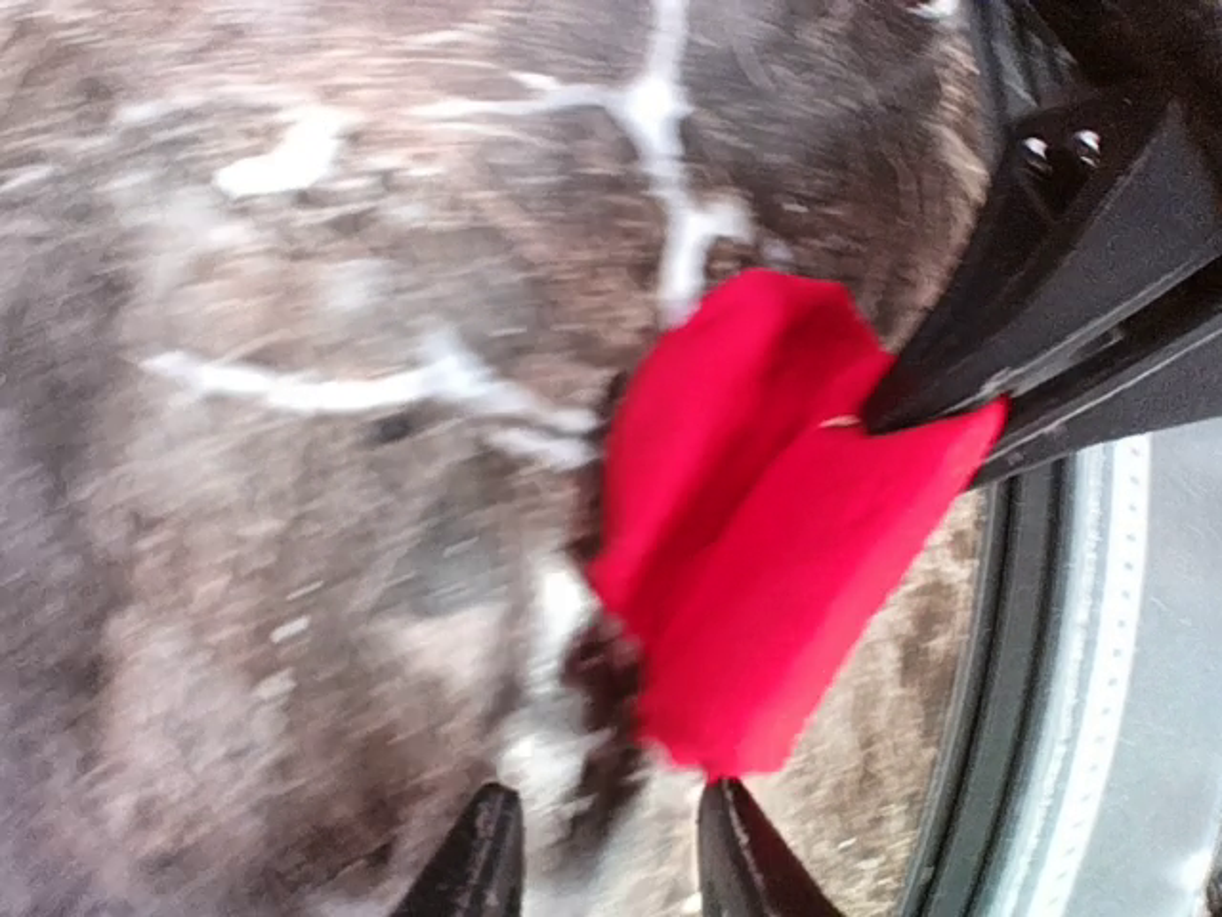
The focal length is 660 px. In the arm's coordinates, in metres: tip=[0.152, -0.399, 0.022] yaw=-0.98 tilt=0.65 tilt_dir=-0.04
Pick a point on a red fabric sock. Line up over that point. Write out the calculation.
Red fabric sock: pixel (766, 524)
Spot straight below the gripper: (579, 778)
Error right in the picture ~ 0.023 m
Error up in the picture ~ 0.043 m
Picture right, in the arm's axes = (cos(yaw), sin(yaw)) = (cos(-0.98), sin(-0.98)) = (0.557, -0.830)
Picture up, in the arm's axes = (-sin(yaw), cos(yaw)) = (0.830, 0.557)
Move = error right * picture right + error up * picture up = 0.023 * (0.557, -0.830) + 0.043 * (0.830, 0.557) = (0.049, 0.005) m
Goal = tip + move = (0.152, -0.399) + (0.049, 0.005) = (0.201, -0.394) m
Length of the move = sqrt(0.049**2 + 0.005**2) = 0.049 m
Lined up before moving (within 0.02 m)? 0.049 >= 0.02, so no
